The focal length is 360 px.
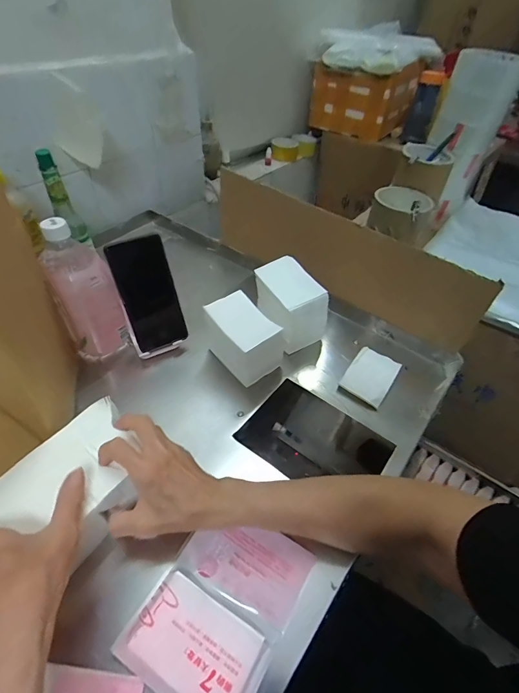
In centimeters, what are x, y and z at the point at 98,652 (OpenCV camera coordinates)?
(-14.1, 26.7, 31.6)

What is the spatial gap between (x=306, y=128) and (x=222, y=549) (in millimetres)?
1300

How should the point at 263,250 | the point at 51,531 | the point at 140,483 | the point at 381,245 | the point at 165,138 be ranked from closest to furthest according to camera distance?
the point at 51,531 < the point at 140,483 < the point at 381,245 < the point at 263,250 < the point at 165,138

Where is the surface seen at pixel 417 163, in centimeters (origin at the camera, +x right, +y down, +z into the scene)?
(27.4, -31.6, 62.7)

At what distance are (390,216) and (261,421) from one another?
15.99 inches

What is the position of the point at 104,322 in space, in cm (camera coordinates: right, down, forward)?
(-22.5, -3.4, 52.6)

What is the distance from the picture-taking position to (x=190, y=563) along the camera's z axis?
36.6 centimetres

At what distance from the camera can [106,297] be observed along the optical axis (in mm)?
497

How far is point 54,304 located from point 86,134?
317mm

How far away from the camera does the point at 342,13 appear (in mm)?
991

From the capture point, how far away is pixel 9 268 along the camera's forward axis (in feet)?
1.410

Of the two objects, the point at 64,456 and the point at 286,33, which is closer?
the point at 64,456

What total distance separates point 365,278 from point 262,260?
0.205 metres

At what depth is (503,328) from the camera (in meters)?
0.561

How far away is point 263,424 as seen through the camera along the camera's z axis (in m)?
0.623

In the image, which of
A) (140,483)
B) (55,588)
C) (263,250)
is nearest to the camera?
(55,588)

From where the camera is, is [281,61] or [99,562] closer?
[99,562]

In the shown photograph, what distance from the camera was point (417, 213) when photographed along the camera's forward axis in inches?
23.31

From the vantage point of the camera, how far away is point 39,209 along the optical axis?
62.4cm

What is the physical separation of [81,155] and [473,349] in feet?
2.396

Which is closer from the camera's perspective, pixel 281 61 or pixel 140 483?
pixel 140 483

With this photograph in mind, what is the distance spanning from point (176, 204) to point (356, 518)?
77.3cm

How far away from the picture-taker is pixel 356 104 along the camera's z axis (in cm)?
107.4
